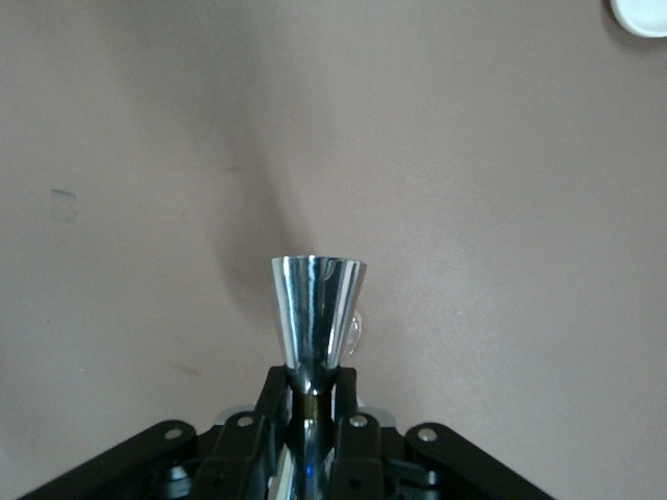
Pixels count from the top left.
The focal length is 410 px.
The cup at [316, 308] sits 14.4 centimeters from the camera.
In this photo, of point [44, 424] and point [461, 220], the one closer to the camera is point [461, 220].
When point [171, 345] and point [299, 117] are compared by camera distance, the farther is point [171, 345].
The camera is separated from point [587, 360] by 35.6 centimeters.
